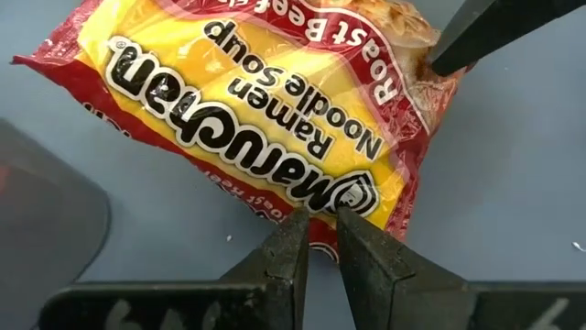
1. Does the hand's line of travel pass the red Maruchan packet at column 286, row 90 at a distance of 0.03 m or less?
No.
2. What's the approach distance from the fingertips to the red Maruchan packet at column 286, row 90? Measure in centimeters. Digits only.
0.6
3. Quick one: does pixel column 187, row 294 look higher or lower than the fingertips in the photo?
Lower.
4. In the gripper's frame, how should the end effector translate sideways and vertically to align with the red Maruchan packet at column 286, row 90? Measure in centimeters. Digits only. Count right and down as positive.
-1.3, -4.6
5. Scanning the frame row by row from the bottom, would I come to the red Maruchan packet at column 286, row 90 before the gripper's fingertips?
No.
